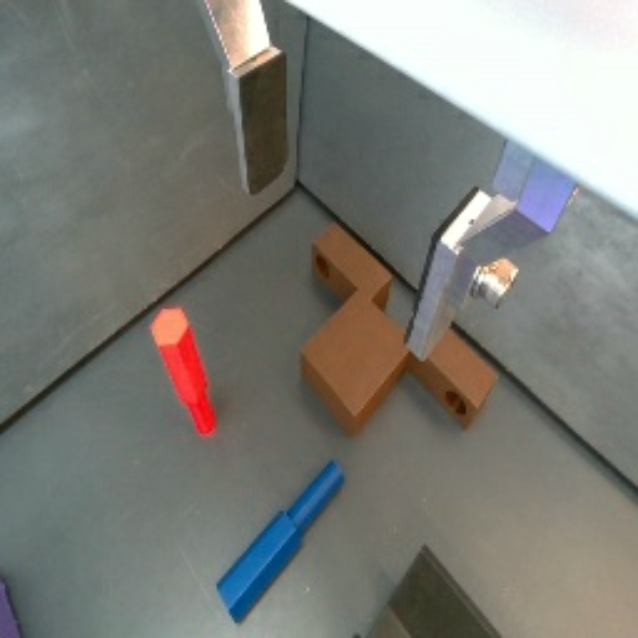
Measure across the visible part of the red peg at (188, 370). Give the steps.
Physical size ~ 2.1 cm
Edges: (170, 377), (203, 366)
Size in the image = sqrt((203 - 170)**2 + (377 - 366)**2) = 35 px
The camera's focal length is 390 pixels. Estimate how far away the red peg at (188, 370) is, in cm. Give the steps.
Depth = focal length * physical size / size in the image = 390 * 2.1 / 35 = 23.4 cm
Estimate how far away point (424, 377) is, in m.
0.323
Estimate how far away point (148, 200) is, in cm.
35.5
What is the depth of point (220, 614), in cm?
25.3
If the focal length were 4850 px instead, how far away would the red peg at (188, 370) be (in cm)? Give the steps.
Depth = focal length * physical size / size in the image = 4850 * 2.1 / 35 = 291.0 cm
